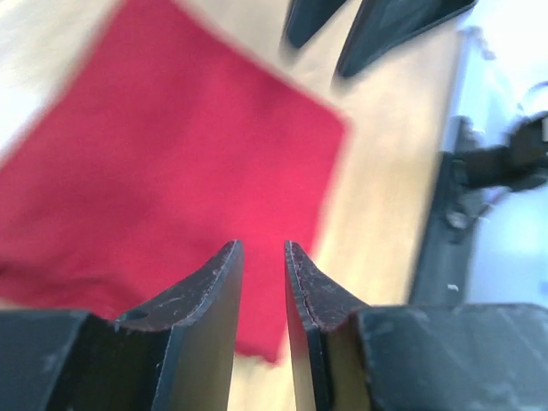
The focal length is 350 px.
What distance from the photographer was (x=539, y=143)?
16.86 inches

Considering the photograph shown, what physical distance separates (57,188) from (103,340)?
0.677 feet

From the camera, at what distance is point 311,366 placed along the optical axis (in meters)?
0.054

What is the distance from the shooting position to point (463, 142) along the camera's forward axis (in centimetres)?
57.3

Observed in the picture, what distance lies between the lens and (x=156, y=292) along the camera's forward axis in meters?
0.240

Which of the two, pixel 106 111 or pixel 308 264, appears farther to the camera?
pixel 106 111

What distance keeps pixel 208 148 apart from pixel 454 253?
420mm

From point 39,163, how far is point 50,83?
5.2cm

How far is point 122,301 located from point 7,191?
92 mm

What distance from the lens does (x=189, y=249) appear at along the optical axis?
25.9 centimetres

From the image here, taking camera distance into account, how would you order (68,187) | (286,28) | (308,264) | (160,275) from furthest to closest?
(160,275) > (68,187) > (286,28) > (308,264)

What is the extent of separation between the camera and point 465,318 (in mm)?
33

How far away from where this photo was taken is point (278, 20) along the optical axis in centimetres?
34.7

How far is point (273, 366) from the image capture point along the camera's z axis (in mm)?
295

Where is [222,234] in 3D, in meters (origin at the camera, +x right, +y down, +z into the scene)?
(-0.041, 0.023, 0.278)

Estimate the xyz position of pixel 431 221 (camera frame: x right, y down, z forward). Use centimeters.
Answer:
(21.9, 2.2, 48.2)

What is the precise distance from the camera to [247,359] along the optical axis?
280mm

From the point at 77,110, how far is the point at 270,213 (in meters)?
0.166

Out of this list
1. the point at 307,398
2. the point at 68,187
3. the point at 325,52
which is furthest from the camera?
the point at 325,52

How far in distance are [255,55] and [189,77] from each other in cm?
7.8

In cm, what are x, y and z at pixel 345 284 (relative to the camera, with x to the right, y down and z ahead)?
(7.5, 8.2, 36.3)

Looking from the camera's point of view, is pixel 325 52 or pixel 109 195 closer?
pixel 109 195

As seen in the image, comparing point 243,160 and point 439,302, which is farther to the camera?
point 439,302
